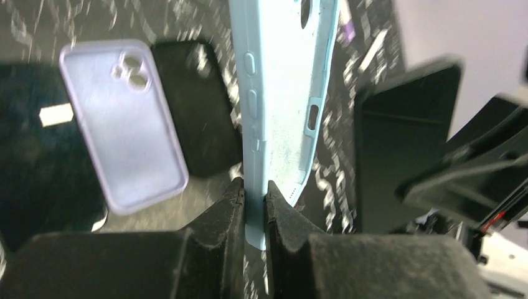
Input: For the log: distance between the light blue case at <264, 46> and the phone case at <107, 68>, in inches?
Output: 8.5
Input: Edge to edge, how wide is the phone case at <107, 68>, in inches?
Output: 3.1
Input: The phone case at <107, 68> length, in inches?
Output: 6.2
